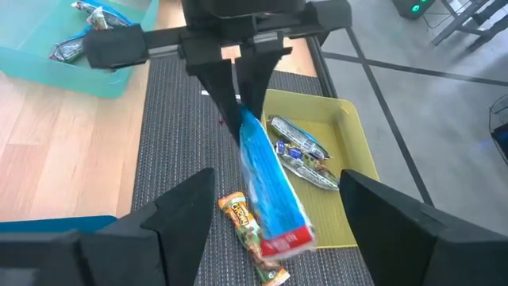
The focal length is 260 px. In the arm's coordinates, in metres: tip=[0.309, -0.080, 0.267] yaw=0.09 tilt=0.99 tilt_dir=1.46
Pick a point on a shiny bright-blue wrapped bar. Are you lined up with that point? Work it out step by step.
Shiny bright-blue wrapped bar: at (270, 195)
Where the gripper would land if lowered straight down: (199, 273)
Offset right in the picture ≈ 0.012 m
Offset up in the picture ≈ 0.015 m
Picture right, in the arm's axes = (cos(yaw), sin(yaw)) = (cos(0.09), sin(0.09)) = (0.996, 0.090)
Picture up, in the arm's axes = (-sin(yaw), cos(yaw)) = (-0.090, 0.996)
Move = offset right × picture right + offset up × picture up = 0.012 × (0.996, 0.090) + 0.015 × (-0.090, 0.996) = (0.011, 0.016) m
Target = tip + move = (0.309, -0.080) + (0.011, 0.016) = (0.320, -0.064) m
Length of the move = √(0.011² + 0.016²) = 0.019 m
Lined up (within 0.02 m)? 0.019 < 0.02, so yes
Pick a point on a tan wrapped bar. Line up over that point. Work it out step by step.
Tan wrapped bar: at (252, 235)
Where the gripper would land if lowered straight down: (199, 273)
Offset right in the picture ≈ 0.063 m
Offset up in the picture ≈ 0.045 m
Picture right, in the arm's axes = (cos(yaw), sin(yaw)) = (cos(0.09), sin(0.09)) = (0.996, 0.090)
Picture up, in the arm's axes = (-sin(yaw), cos(yaw)) = (-0.090, 0.996)
Move = offset right × picture right + offset up × picture up = 0.063 × (0.996, 0.090) + 0.045 × (-0.090, 0.996) = (0.059, 0.050) m
Target = tip + move = (0.309, -0.080) + (0.059, 0.050) = (0.368, -0.030) m
Length of the move = √(0.059² + 0.050²) = 0.077 m
Already lined up (within 0.02 m)? 0.077 ≥ 0.02, so no
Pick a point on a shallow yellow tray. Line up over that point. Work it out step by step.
Shallow yellow tray: at (343, 131)
Where the gripper would land if lowered straight down: (199, 273)
Offset right in the picture ≈ 0.238 m
Offset up in the picture ≈ 0.248 m
Picture right, in the arm's axes = (cos(yaw), sin(yaw)) = (cos(0.09), sin(0.09)) = (0.996, 0.090)
Picture up, in the arm's axes = (-sin(yaw), cos(yaw)) = (-0.090, 0.996)
Move = offset right × picture right + offset up × picture up = 0.238 × (0.996, 0.090) + 0.248 × (-0.090, 0.996) = (0.215, 0.268) m
Target = tip + move = (0.309, -0.080) + (0.215, 0.268) = (0.524, 0.188) m
Length of the move = √(0.215² + 0.268²) = 0.344 m
Already lined up (within 0.02 m)? 0.344 ≥ 0.02, so no
